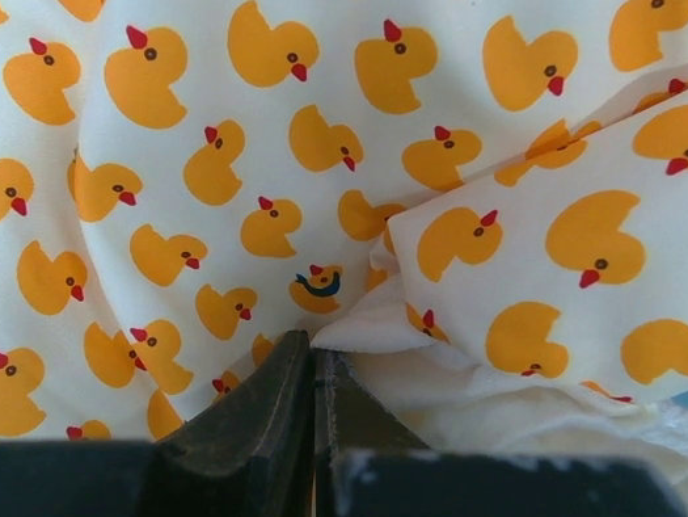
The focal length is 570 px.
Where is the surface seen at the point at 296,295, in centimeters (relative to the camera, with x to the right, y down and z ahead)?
(-1.2, 1.0, 14.8)

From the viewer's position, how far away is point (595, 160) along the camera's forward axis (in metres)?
0.115

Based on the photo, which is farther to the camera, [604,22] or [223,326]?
[223,326]

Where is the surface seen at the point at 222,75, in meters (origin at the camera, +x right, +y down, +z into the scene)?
(-0.028, -0.042, 0.131)

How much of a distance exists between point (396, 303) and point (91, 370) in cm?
8.7

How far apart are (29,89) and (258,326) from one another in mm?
79

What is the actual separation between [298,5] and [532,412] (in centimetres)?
10.3

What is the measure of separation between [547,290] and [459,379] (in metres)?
0.029

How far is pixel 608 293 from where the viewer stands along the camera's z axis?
11.0cm

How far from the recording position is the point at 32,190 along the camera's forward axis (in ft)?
0.457

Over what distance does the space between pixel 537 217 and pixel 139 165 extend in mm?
92

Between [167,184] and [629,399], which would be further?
[167,184]

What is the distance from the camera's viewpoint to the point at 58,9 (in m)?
0.128

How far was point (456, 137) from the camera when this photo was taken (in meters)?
0.130

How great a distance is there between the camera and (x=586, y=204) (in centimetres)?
11.2

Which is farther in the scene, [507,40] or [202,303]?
[202,303]

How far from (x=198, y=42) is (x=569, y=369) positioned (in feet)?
0.347

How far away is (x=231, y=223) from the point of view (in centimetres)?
14.2

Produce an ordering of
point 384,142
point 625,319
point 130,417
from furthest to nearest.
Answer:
1. point 130,417
2. point 384,142
3. point 625,319

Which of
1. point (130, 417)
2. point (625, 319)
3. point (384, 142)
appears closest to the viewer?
point (625, 319)

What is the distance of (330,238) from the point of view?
14.4 cm

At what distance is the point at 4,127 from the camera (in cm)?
13.4

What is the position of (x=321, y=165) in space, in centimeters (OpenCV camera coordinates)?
(-0.5, -2.2, 13.8)
